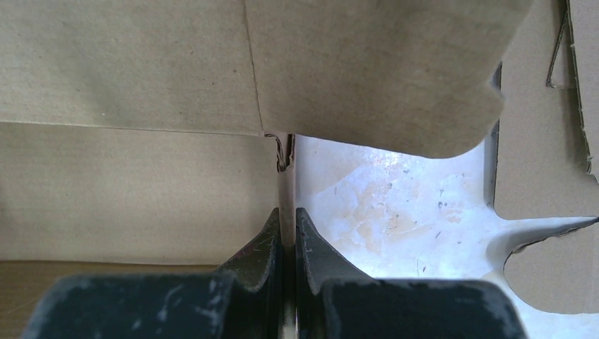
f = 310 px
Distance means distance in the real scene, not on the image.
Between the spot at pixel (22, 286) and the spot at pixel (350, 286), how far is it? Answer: About 207 mm apart.
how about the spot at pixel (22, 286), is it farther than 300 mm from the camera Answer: no
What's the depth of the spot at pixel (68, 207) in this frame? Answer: Maybe 156 mm.
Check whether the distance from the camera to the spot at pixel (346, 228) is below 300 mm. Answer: yes
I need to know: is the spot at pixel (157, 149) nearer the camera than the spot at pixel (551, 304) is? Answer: yes
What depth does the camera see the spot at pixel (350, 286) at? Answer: It's roughly 33 mm from the lens.
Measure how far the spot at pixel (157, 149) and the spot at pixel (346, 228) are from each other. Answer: Estimated: 103 mm.
